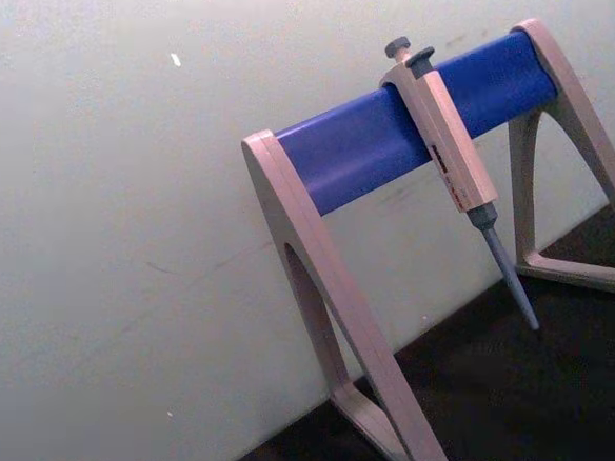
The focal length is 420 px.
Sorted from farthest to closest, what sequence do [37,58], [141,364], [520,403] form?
[141,364] → [37,58] → [520,403]

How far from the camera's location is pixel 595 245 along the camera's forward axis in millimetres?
338

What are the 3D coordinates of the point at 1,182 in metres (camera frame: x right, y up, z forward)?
(-0.226, 0.035, 0.302)

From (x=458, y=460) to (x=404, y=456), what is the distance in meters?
0.031

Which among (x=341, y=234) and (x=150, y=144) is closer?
(x=150, y=144)

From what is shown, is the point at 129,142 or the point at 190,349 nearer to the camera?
the point at 129,142

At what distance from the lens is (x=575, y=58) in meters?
0.455

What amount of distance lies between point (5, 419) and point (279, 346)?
236mm

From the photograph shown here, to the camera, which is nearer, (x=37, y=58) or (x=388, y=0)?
(x=37, y=58)

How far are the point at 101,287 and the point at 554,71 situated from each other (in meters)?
0.353

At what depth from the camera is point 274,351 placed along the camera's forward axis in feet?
1.326

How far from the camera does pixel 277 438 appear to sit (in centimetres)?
32.1

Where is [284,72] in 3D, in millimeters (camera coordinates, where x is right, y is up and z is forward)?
(-20, 136, 356)

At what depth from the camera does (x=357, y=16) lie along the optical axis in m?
0.367

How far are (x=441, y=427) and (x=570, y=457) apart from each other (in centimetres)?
7.0

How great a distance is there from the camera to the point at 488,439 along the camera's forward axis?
0.789 feet

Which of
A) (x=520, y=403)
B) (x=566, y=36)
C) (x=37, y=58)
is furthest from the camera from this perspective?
(x=566, y=36)

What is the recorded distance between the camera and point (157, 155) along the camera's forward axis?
33.5cm

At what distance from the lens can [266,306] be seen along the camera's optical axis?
1.291ft

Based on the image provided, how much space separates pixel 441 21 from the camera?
1.301 ft

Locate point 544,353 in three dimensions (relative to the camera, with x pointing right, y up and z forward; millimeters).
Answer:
(156, -81, 272)

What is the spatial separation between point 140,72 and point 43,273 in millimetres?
176

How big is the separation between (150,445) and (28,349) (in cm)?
14.0
